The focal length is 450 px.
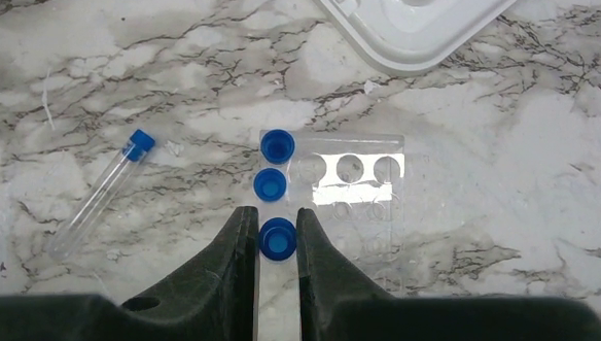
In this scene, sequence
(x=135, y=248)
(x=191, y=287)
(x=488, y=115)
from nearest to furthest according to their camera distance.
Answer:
(x=191, y=287)
(x=135, y=248)
(x=488, y=115)

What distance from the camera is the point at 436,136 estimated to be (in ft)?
0.878

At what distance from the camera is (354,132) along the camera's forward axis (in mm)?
266

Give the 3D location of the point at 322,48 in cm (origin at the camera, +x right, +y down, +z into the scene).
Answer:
(1.4, -7.5, 27.4)

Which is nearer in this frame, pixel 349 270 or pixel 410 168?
pixel 349 270

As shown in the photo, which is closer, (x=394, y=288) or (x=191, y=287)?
(x=191, y=287)

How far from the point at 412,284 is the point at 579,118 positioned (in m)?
0.146

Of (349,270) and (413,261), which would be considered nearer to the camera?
(349,270)

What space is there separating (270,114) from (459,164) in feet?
0.381

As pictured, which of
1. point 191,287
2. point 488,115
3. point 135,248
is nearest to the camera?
point 191,287

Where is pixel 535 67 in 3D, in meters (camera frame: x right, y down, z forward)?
(0.147, -0.064, 0.278)

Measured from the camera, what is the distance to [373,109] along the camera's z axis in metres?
0.269

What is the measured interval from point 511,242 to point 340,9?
0.169 metres

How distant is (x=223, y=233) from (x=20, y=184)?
193 mm

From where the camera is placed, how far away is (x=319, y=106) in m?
0.268

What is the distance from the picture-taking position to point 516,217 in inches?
10.28

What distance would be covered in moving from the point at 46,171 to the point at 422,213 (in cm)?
21.8

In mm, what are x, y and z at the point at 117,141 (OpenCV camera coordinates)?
(-107, -17, 260)

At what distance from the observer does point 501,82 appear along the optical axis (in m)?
0.275

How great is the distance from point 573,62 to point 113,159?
0.945 ft

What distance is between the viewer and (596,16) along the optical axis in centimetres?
28.5

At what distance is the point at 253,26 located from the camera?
27.5cm

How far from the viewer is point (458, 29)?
263 millimetres
